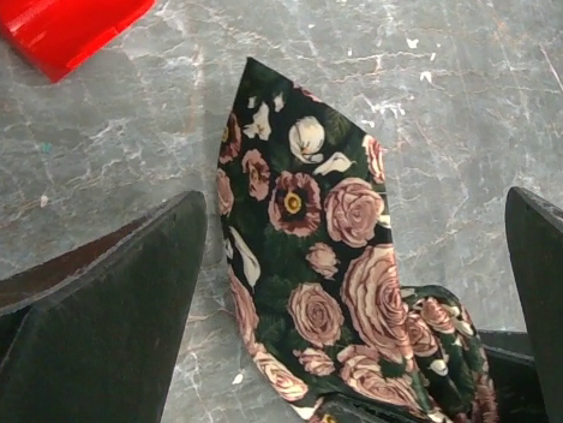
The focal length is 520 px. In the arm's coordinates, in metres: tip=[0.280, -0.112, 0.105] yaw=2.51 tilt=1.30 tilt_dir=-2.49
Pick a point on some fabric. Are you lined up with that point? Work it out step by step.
Fabric: at (371, 339)
Where the gripper would land if it went straight down: (192, 230)
Offset right in the image ≈ 0.032 m
Offset up in the image ≈ -0.040 m
Image right, in the arm's axes = (cos(yaw), sin(yaw)) = (cos(2.51), sin(2.51)) = (-0.807, 0.590)
Image up, in the arm's axes = (-sin(yaw), cos(yaw)) = (-0.590, -0.807)
Move = offset right · image right + offset up · image up = 0.032 · (-0.807, 0.590) + (-0.040) · (-0.590, -0.807) = (-0.002, 0.051) m
New position = tip + move = (0.280, -0.112) + (-0.002, 0.051) = (0.278, -0.061) m
Length of the move = √((-0.002)² + 0.051²) = 0.051 m
Lined up (within 0.02 m)? 0.051 ≥ 0.02, so no
